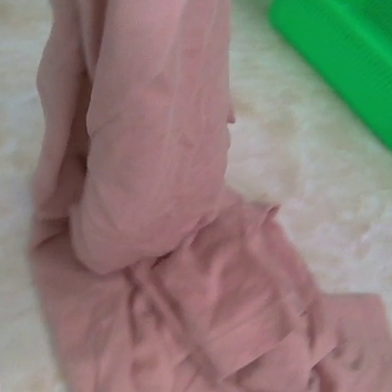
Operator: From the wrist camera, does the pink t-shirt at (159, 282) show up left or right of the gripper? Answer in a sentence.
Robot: Relative to the gripper, the pink t-shirt at (159, 282) is on the left.
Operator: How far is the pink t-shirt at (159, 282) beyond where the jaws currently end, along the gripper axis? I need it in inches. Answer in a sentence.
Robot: The fingertips would draw level with the pink t-shirt at (159, 282) after a forward move of 8.3 inches.
